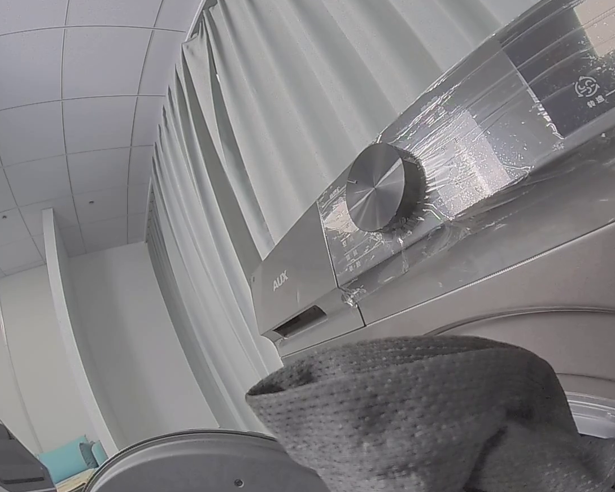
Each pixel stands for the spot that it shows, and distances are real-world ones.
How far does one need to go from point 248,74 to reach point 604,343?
1.62m

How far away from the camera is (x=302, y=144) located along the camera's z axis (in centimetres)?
113.0

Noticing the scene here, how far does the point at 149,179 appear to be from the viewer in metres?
3.32

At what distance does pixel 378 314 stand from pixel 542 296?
12.8 cm

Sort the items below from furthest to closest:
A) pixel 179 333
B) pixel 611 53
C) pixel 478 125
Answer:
pixel 179 333 → pixel 478 125 → pixel 611 53

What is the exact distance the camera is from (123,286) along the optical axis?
3.98m

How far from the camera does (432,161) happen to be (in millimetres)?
163

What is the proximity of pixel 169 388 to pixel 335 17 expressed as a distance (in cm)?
417.6

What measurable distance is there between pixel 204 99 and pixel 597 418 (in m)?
1.99

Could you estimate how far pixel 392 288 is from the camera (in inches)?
8.16

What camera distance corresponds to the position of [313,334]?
31.3 centimetres

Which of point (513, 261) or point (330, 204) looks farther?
point (330, 204)

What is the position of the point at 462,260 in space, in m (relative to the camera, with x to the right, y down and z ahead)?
(0.090, 0.007, 0.157)

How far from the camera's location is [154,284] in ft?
13.62

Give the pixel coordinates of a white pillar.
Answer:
[57,295]

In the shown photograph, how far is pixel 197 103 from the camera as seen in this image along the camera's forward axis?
178.8cm

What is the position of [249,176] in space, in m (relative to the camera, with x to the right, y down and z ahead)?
(-0.279, -0.328, 1.430)
